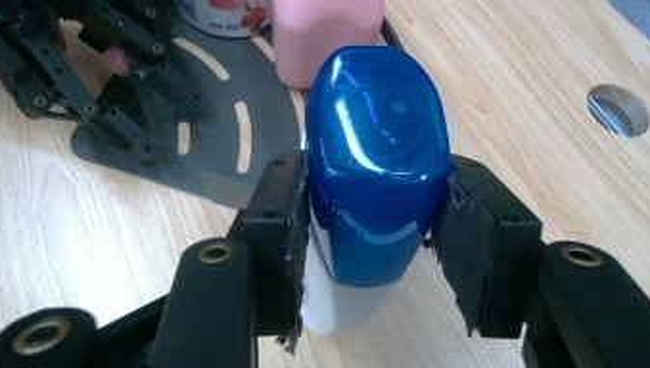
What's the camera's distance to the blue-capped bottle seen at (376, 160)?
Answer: 9.1 cm
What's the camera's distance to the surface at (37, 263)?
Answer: 23.3 cm
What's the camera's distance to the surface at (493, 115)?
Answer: 30.4 cm
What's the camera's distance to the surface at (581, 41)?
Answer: 34.7 cm
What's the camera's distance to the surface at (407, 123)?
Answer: 9.5 cm
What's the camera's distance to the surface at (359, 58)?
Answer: 10.9 cm
